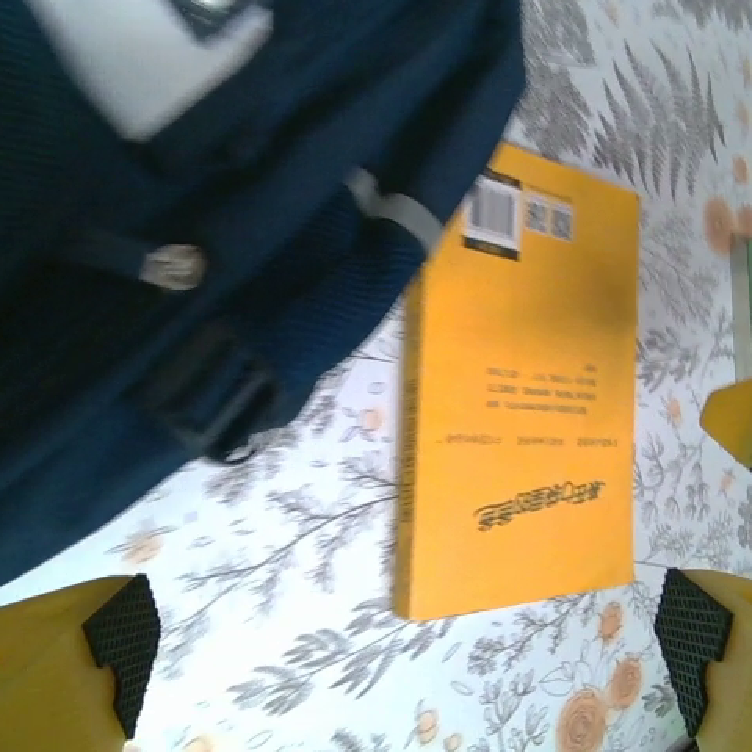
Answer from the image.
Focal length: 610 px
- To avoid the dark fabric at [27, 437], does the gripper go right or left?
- right
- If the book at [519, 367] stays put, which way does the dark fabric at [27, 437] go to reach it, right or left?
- right
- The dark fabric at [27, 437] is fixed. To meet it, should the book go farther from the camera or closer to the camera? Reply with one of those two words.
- closer
